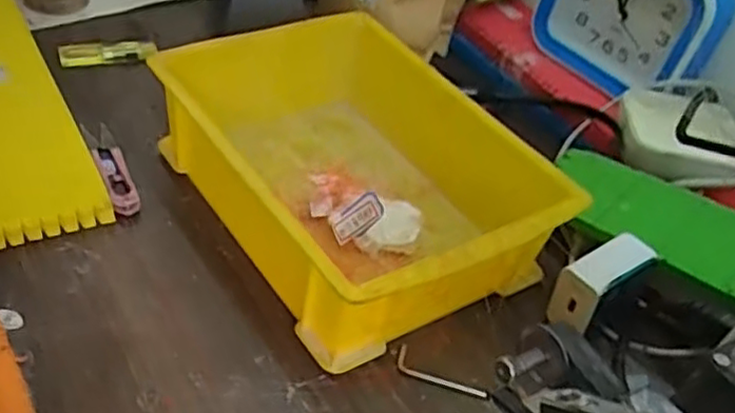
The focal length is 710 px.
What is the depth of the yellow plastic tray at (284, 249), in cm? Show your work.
Endpoints: (147, 62), (588, 204)
Physical size ≈ 30.4 cm
Apparent size = √((588 - 147)² + (204 - 62)²) = 463 px
Distance from the camera = focal length × physical size / apparent size = 710 × 30.4 / 463 = 46.6 cm
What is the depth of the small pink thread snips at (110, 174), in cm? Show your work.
Endpoints: (98, 125), (135, 215)
Physical size ≈ 6.8 cm
Apparent size = √((135 - 98)² + (215 - 125)²) = 97 px
Distance from the camera = focal length × physical size / apparent size = 710 × 6.8 / 97 = 49.8 cm
